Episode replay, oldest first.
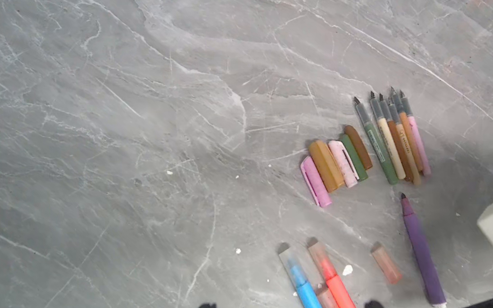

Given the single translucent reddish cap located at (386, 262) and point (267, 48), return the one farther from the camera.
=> Farther: point (267, 48)
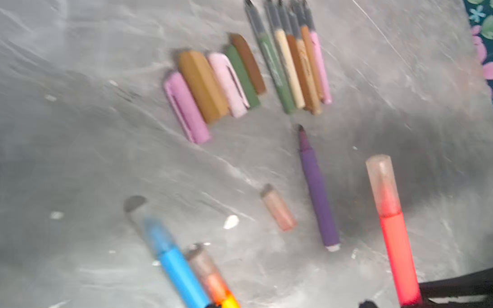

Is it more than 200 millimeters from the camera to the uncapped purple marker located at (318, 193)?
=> Yes
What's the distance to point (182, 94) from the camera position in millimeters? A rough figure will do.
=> It's 257 millimeters away.
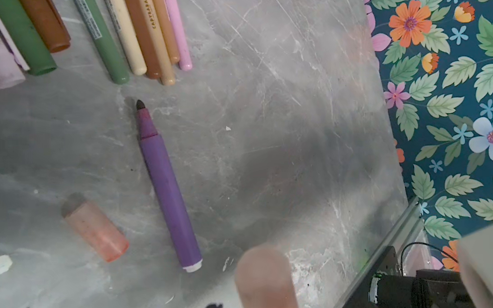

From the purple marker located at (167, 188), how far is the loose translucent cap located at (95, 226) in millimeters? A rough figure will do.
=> About 50 millimeters.
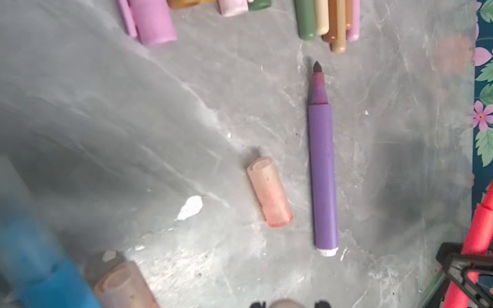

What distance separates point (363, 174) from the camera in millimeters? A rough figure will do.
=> I'd estimate 253 millimeters.
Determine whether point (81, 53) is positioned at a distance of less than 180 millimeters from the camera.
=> Yes
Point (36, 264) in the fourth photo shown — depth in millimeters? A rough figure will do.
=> It's 102 millimeters away.
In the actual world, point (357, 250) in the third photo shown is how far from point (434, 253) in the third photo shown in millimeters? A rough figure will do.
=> 375 millimeters or so.
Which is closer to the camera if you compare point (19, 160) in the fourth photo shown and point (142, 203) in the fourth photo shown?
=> point (19, 160) in the fourth photo shown
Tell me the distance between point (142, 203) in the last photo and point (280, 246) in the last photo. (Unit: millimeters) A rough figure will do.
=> The distance is about 91 millimeters.
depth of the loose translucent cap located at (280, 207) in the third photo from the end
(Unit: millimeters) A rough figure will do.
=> It's about 274 millimeters away.
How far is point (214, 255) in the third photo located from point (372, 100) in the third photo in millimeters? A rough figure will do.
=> I get 433 millimeters.
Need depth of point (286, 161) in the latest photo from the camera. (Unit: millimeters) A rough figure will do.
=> Roughly 188 millimeters.
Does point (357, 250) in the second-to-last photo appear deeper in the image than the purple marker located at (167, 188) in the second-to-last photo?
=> Yes
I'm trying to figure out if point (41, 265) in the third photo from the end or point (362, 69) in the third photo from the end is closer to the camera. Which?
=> point (41, 265) in the third photo from the end
